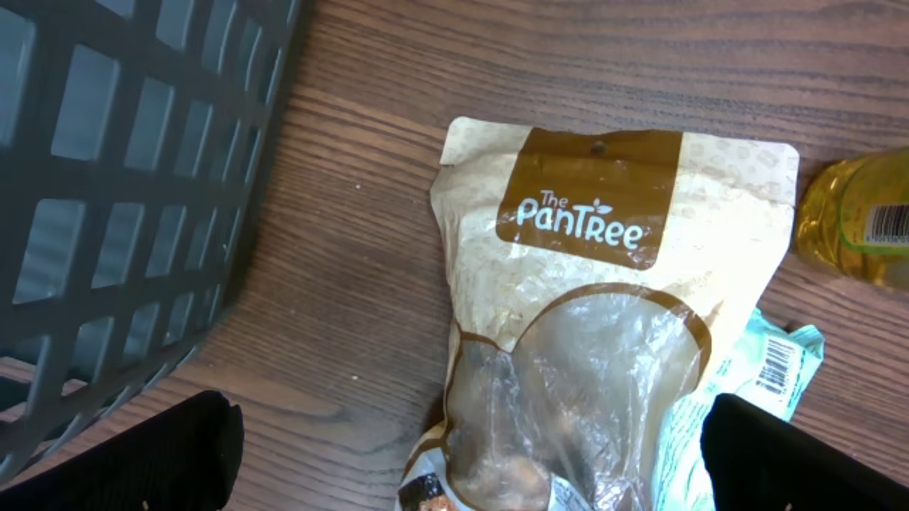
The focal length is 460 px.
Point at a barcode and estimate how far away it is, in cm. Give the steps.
Pixel: (882, 224)
Edge pixels: (886, 206), (886, 243)
Apparent size = 243 - 206 = 37 px
True size ≈ 1.5 cm
Depth = focal length · true size / apparent size = 460 · 1.5 / 37 = 18.6 cm
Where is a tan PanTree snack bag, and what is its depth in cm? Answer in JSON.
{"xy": [614, 229], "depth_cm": 19.4}
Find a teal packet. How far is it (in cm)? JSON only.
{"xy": [769, 368], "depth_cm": 21.5}
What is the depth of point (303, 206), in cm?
25.3
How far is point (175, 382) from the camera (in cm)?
26.6
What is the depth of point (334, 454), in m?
0.261
